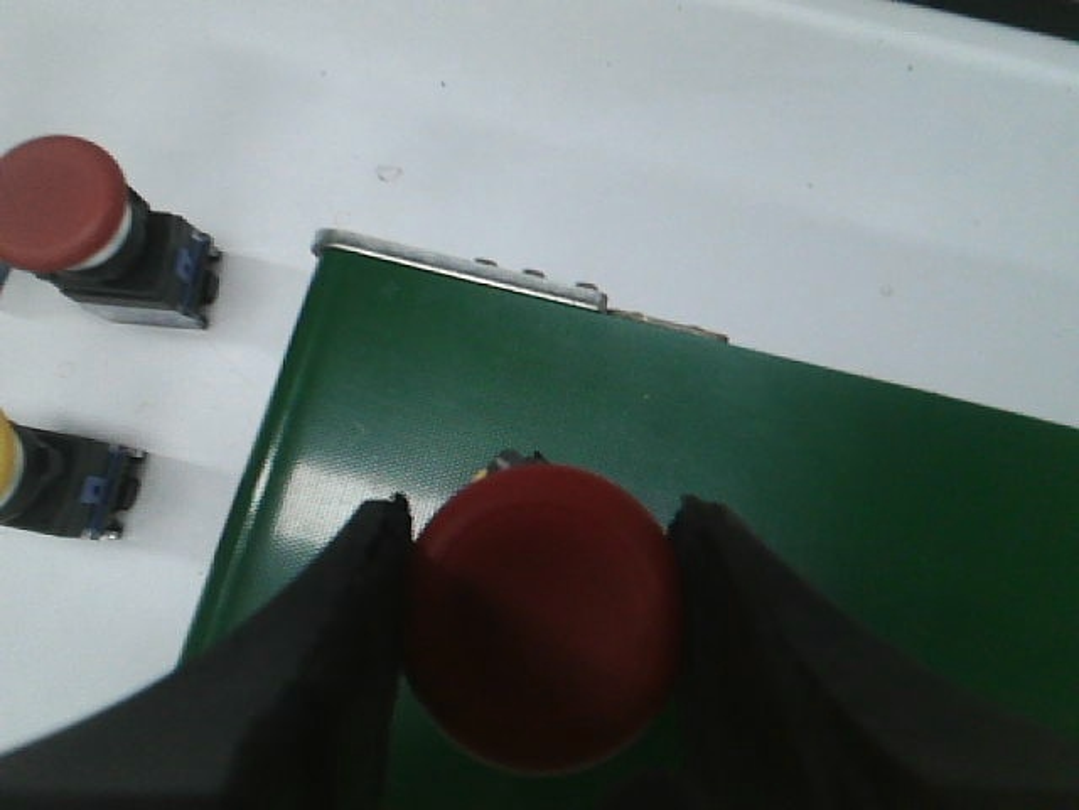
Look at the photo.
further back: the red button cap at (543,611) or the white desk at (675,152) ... the white desk
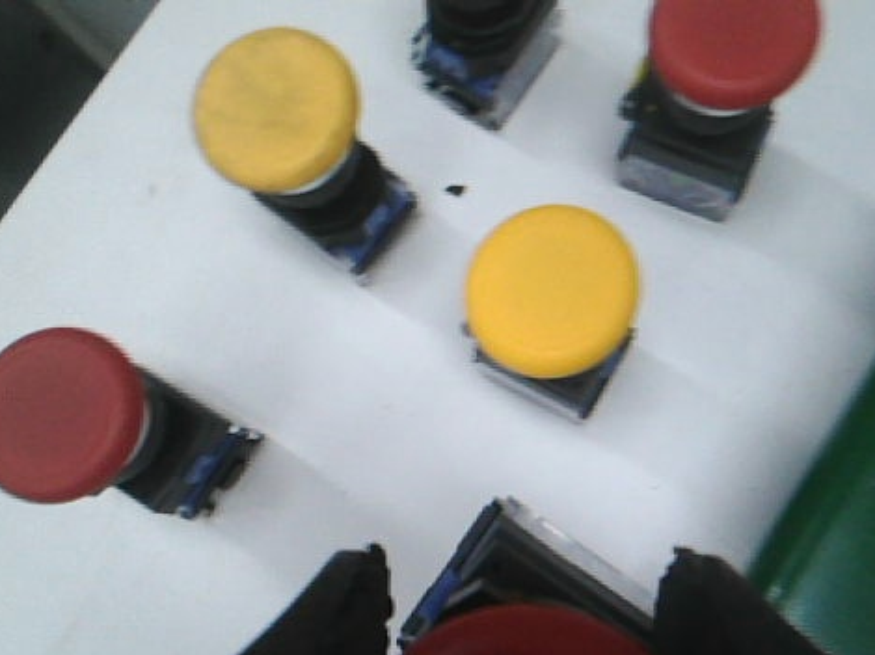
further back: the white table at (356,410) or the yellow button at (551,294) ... the white table
